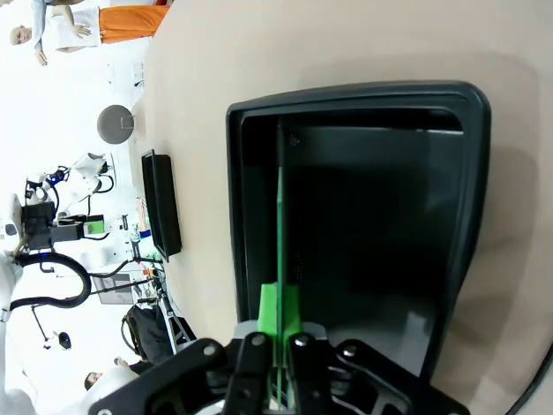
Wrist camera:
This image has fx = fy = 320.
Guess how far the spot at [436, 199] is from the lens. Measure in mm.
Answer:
112 mm
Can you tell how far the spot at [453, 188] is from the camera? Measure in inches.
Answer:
4.1 in
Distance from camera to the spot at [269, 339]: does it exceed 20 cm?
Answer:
no
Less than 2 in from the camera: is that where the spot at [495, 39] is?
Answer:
no
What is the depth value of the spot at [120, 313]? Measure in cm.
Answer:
269.1 cm
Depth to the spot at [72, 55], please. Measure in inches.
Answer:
93.4 in
